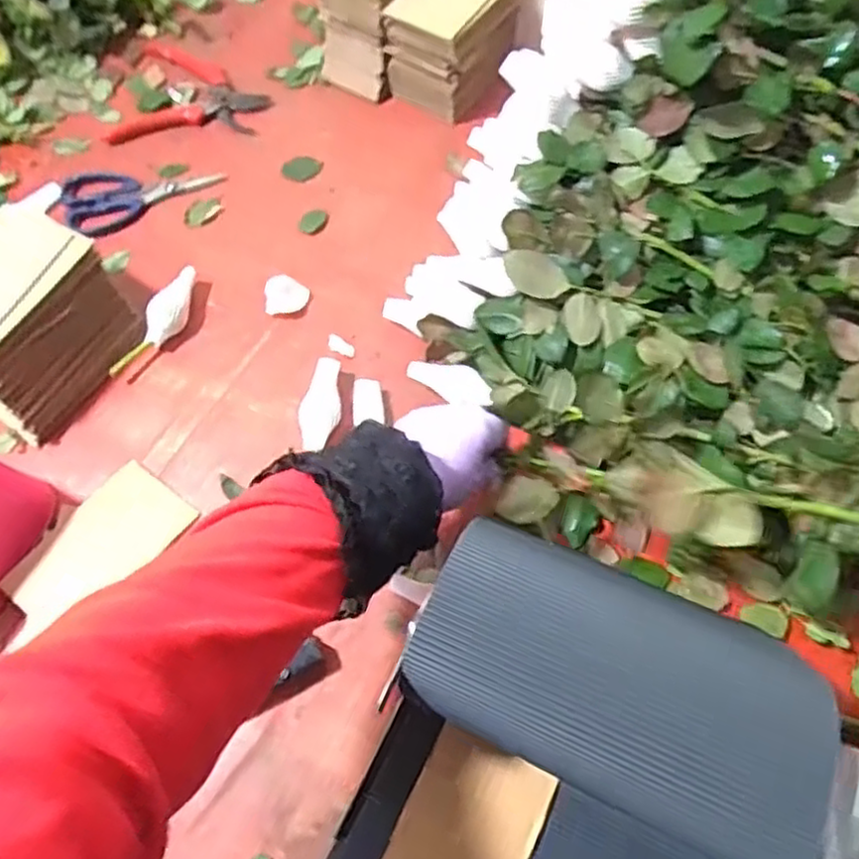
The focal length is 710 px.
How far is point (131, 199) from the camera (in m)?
0.73
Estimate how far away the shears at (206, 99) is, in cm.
80.3
